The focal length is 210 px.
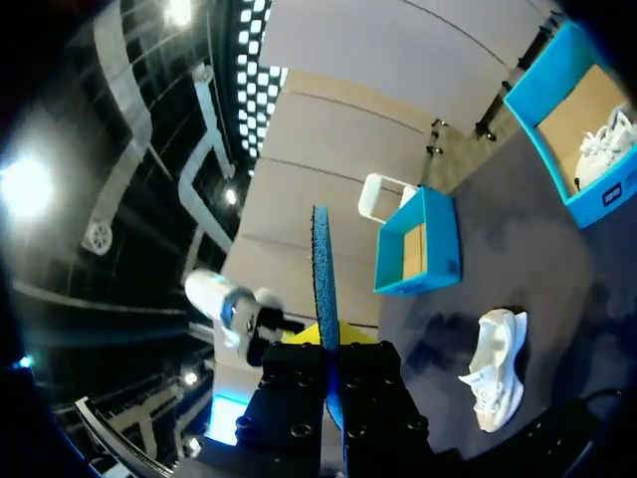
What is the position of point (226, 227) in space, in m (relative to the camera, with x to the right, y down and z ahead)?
(-3.224, -0.522, 5.786)

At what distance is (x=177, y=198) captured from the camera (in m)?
4.015

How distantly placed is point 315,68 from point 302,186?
3.830 feet

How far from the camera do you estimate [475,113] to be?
1.173m

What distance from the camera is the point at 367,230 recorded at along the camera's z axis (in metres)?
2.156

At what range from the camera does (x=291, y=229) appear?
2.047 metres

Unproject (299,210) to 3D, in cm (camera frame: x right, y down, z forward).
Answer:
(-33.3, -33.9, 204.9)

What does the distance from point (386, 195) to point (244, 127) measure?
169.91 inches

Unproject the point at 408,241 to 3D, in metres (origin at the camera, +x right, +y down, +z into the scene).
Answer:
(0.351, -0.015, 0.927)

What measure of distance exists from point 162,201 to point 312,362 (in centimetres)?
522.7

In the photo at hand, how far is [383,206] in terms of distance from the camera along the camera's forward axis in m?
2.180

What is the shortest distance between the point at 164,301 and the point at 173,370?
242.3 cm

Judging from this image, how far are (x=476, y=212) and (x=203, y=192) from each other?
20.045 feet

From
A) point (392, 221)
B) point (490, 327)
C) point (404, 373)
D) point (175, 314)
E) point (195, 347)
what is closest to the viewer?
point (490, 327)

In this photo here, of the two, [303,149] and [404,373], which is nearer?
[404,373]

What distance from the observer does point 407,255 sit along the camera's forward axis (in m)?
0.912

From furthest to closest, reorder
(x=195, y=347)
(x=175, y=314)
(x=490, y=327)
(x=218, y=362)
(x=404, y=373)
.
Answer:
(x=195, y=347) → (x=175, y=314) → (x=218, y=362) → (x=404, y=373) → (x=490, y=327)

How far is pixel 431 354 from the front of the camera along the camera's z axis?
57.8 cm

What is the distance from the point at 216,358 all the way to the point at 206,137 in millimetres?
4951

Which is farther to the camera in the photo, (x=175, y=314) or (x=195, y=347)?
(x=195, y=347)

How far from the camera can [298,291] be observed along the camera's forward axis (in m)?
1.802

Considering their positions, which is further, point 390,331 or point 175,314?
point 175,314

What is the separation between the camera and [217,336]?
1613 millimetres
